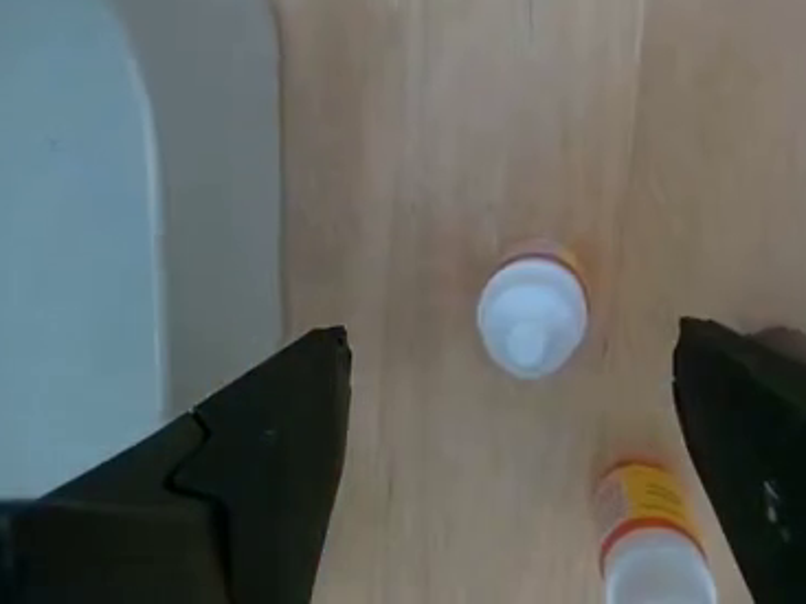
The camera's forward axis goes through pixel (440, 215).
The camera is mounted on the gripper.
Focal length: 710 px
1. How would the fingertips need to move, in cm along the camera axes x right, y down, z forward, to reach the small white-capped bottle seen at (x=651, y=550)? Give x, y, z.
(2.6, 3.8, 1.1)
